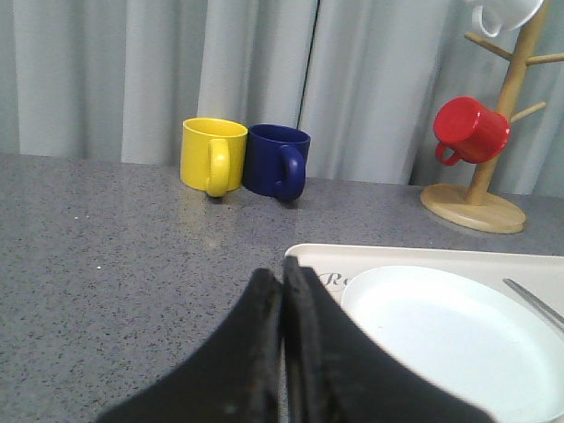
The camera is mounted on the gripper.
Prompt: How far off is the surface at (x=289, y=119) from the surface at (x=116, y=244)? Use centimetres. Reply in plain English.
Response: Going straight from the surface at (x=116, y=244) to the surface at (x=289, y=119) covers 33.2cm.

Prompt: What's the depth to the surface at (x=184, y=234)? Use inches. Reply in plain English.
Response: The distance from the camera to the surface at (x=184, y=234) is 19.6in.

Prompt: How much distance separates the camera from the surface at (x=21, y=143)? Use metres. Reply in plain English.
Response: Relative to the camera, the surface at (x=21, y=143) sits at a depth of 0.639m.

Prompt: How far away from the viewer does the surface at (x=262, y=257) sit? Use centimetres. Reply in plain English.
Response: The distance between the lens and the surface at (x=262, y=257) is 47.6cm.

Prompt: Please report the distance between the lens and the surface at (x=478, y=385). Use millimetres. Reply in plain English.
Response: The surface at (x=478, y=385) sits 350mm from the camera.

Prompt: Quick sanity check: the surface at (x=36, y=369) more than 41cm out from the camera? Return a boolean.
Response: False

